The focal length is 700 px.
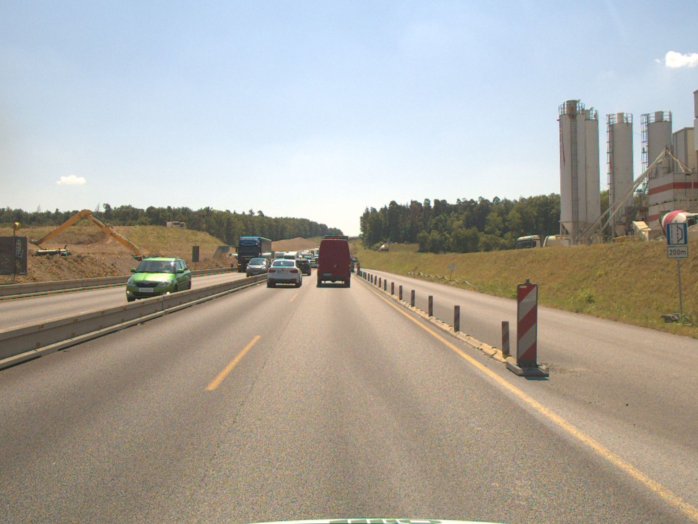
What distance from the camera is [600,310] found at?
23081 mm

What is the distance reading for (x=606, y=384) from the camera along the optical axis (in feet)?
29.5

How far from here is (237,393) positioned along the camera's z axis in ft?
26.7

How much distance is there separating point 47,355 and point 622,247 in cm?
3030

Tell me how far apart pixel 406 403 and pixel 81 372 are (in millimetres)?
4581

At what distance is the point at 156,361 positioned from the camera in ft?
35.2

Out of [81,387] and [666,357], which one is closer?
[81,387]

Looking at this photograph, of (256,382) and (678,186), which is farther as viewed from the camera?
(678,186)

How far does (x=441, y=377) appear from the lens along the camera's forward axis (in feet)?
30.7

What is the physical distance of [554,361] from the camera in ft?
36.3

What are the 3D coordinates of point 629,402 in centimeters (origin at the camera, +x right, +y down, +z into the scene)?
(313, 149, 788)

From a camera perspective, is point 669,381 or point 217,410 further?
point 669,381

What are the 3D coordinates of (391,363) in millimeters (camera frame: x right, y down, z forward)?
(645, 1449, 10553)

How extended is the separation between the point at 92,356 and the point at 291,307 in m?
11.7

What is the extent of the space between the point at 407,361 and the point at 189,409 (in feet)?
14.6

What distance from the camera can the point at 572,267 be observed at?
37.9 m

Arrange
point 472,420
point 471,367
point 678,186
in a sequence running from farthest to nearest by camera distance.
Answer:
point 678,186 → point 471,367 → point 472,420

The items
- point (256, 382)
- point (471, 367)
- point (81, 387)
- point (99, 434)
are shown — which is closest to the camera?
point (99, 434)

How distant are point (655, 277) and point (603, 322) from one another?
10.8 m

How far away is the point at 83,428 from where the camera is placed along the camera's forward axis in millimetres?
6410

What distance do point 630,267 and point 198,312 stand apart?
20.3 meters

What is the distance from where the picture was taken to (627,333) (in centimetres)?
1583

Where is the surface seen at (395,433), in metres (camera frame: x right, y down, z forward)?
(0.42, 1.47, 6.36)
